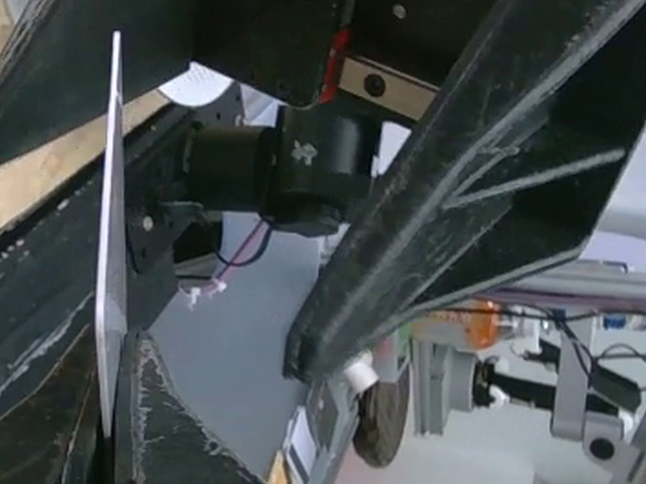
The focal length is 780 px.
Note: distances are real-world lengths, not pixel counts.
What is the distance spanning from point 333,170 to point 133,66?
32.0 cm

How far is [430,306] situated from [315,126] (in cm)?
36.1

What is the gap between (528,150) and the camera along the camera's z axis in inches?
6.03

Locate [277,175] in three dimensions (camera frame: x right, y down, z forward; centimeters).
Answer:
(-3.1, -4.4, 51.7)

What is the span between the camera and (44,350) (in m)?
0.420

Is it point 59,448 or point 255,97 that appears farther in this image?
point 255,97

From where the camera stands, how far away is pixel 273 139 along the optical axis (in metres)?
0.535

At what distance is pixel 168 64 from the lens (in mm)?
200

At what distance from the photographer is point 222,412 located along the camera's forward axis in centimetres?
67.2

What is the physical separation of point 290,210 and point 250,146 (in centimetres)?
5.9

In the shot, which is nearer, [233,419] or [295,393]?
[233,419]

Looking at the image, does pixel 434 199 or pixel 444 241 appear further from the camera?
pixel 444 241

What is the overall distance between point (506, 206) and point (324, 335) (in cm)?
5.9

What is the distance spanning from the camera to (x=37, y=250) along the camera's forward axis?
1.357 ft

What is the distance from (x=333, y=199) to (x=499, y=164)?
35.6 cm

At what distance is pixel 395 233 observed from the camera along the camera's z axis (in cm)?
12.7

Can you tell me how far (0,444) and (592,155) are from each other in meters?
0.117

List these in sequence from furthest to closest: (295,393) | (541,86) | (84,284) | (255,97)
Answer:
(295,393) > (255,97) > (84,284) > (541,86)

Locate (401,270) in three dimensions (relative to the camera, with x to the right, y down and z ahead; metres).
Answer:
(0.012, 0.005, 0.138)

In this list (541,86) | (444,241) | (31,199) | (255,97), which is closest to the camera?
(541,86)

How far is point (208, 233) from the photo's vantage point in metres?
0.587

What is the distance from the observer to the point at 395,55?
7.50 inches

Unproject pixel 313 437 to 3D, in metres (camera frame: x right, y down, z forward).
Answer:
(-0.014, 0.225, 0.926)
